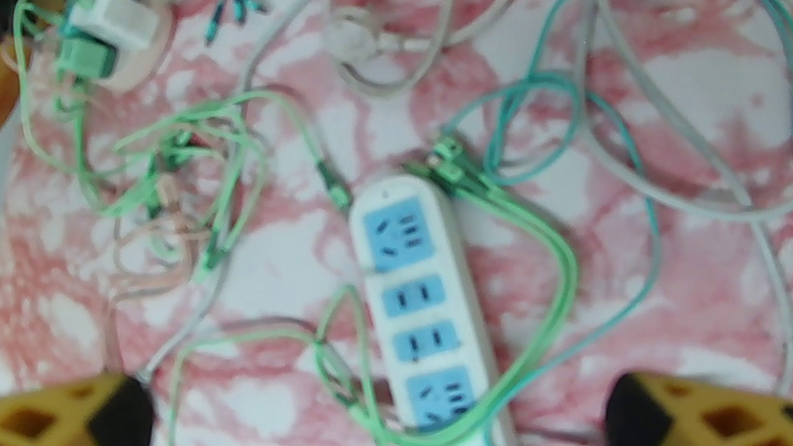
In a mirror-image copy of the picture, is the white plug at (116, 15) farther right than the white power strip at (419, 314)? Yes
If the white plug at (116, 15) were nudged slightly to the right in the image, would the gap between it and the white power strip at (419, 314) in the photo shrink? Yes
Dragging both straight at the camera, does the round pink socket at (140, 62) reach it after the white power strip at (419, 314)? Yes
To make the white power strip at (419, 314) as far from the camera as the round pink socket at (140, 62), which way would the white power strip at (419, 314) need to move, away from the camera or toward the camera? Away from the camera
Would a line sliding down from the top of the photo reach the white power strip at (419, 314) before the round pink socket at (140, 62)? No
